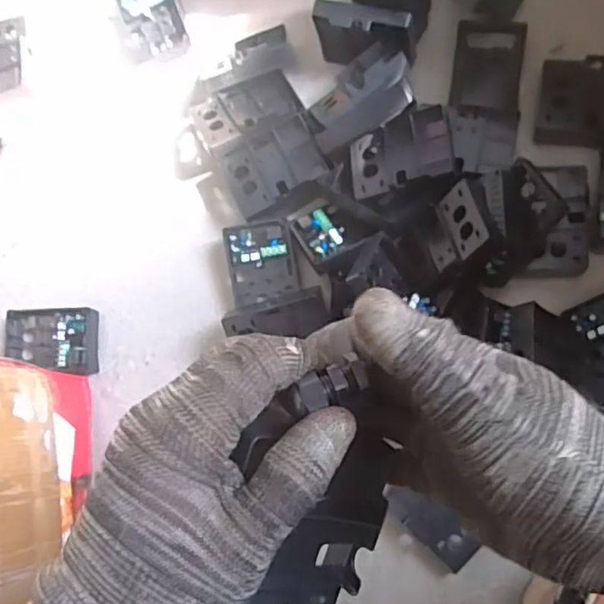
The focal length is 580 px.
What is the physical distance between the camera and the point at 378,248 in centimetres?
63.3

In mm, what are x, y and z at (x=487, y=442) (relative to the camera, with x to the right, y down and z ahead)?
(64, 48, 192)

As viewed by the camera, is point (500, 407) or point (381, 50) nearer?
point (500, 407)

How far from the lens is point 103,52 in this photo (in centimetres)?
88.7

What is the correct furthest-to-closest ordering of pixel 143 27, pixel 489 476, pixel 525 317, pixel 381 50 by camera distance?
pixel 143 27, pixel 381 50, pixel 525 317, pixel 489 476

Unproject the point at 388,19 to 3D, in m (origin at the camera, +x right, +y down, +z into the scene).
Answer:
(0.106, -0.333, 0.728)

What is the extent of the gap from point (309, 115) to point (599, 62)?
1.148 feet

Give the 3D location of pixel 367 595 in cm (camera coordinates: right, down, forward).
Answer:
(8.0, 35.7, 67.3)

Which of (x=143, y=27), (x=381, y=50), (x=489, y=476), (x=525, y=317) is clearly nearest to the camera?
(x=489, y=476)

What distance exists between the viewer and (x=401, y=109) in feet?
2.27

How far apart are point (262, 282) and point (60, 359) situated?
0.28 metres

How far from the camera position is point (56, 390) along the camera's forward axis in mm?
742

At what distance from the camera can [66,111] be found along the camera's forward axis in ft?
2.89

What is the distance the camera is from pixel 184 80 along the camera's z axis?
85.9 cm

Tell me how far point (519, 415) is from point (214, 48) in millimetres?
786

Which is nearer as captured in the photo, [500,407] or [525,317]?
[500,407]

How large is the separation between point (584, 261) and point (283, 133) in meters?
0.40

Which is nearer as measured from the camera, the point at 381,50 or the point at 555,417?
the point at 555,417

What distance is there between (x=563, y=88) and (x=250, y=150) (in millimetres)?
385

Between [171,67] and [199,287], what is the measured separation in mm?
314

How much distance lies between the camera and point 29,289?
86.5cm

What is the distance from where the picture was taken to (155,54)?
0.87 metres

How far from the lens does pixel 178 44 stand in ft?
2.83
